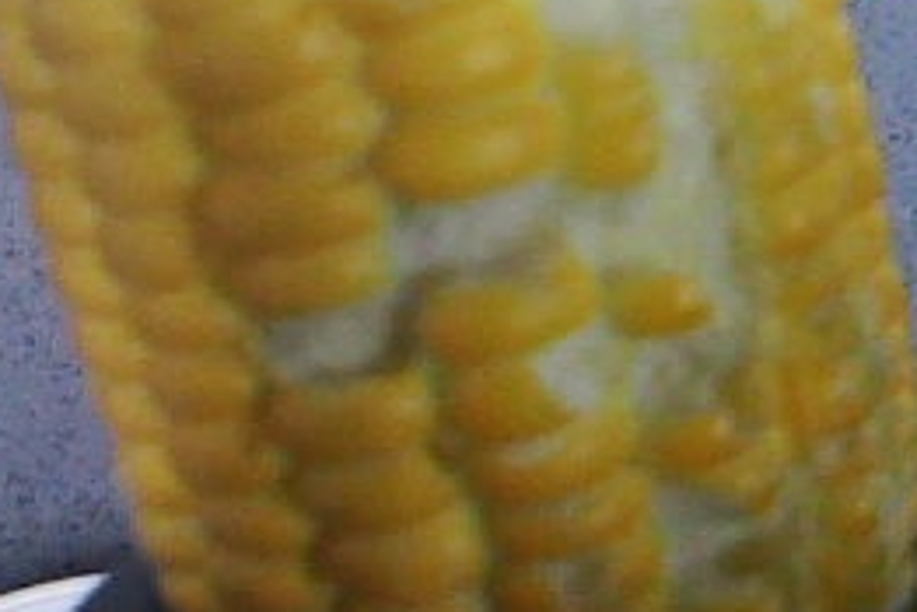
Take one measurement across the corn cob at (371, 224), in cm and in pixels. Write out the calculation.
Physical size ≈ 4.2 cm
Opposite edges: (66, 301), (864, 101)
Size in the image = √((864 - 66)² + (301 - 101)²) = 823 px
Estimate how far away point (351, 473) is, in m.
0.08
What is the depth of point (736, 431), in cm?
8.7
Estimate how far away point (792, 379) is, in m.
0.09
